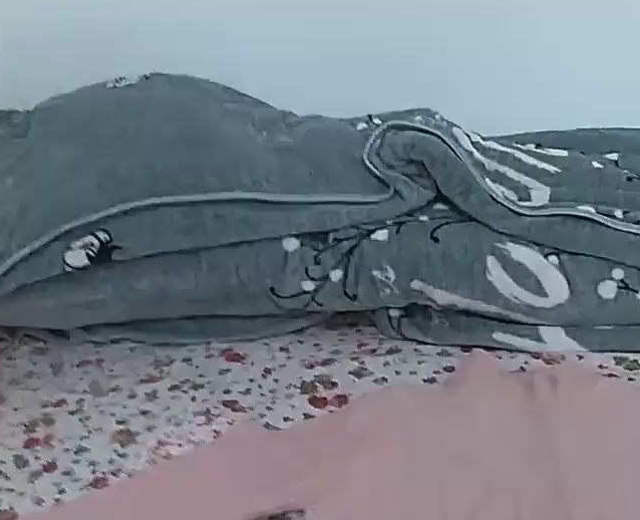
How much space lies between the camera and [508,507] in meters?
0.41

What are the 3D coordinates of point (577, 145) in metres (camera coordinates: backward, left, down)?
(-0.860, -0.373, -0.187)

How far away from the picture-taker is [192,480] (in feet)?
1.61

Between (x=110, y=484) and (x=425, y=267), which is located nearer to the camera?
(x=110, y=484)

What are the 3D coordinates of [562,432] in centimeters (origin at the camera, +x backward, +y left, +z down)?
(-49.5, -21.3, 14.9)

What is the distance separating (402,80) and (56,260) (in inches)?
22.78

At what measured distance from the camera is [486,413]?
0.54m

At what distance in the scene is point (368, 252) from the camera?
2.252 ft

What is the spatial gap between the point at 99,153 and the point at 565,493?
2.133 ft

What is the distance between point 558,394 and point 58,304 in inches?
23.95

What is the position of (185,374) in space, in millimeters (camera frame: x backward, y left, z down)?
(-692, 157, 124)

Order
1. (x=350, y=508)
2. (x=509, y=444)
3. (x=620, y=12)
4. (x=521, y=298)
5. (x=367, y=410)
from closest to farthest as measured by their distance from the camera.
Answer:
(x=350, y=508)
(x=509, y=444)
(x=367, y=410)
(x=521, y=298)
(x=620, y=12)

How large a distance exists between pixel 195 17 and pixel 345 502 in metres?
0.86

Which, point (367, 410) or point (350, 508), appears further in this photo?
point (367, 410)

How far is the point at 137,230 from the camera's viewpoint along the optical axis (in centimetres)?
69.5

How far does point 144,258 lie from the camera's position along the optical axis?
710 mm

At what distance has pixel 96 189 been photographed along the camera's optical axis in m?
0.71

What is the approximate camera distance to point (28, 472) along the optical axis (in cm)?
54.1

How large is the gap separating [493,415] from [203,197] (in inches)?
15.75

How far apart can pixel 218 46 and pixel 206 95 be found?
0.703ft

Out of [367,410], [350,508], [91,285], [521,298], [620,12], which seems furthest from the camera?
[620,12]

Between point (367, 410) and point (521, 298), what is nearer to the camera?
point (367, 410)

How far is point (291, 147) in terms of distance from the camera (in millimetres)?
760
